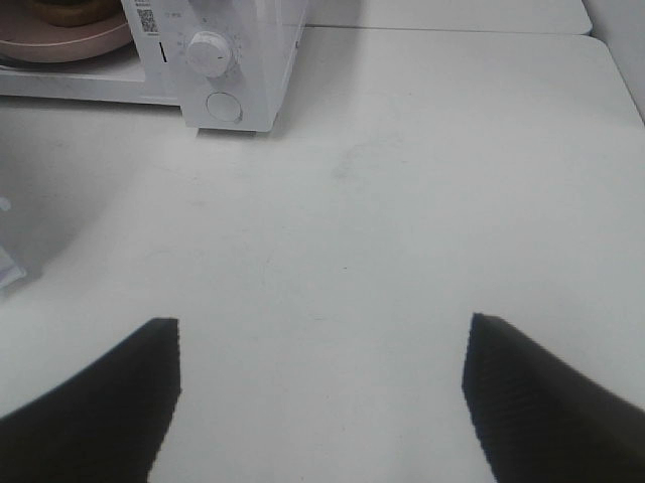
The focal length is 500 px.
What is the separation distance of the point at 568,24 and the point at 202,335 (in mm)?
615

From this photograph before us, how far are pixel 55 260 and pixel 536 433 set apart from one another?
0.448 meters

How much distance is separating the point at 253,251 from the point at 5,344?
20.3cm

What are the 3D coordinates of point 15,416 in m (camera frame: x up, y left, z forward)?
(-0.029, 0.046, 0.076)

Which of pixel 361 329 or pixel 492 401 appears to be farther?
pixel 361 329

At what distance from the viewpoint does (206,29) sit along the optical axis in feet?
1.447

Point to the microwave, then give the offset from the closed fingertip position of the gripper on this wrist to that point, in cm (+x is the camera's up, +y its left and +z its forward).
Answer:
[237, 59], offset (18.0, 7.8, 34.0)

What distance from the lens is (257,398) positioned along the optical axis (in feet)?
1.184

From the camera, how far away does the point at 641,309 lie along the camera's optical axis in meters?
0.402

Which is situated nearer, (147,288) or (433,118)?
(147,288)

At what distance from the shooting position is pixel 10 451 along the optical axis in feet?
0.216

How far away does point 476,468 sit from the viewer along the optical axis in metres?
0.329

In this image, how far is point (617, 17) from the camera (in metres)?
0.628

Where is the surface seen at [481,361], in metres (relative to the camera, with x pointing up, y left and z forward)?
(-0.031, -0.035, 0.111)

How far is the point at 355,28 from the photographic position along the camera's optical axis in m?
0.681

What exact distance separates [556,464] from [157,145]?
0.520 meters

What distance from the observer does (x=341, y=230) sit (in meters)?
0.458

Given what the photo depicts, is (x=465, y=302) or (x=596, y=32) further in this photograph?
(x=596, y=32)
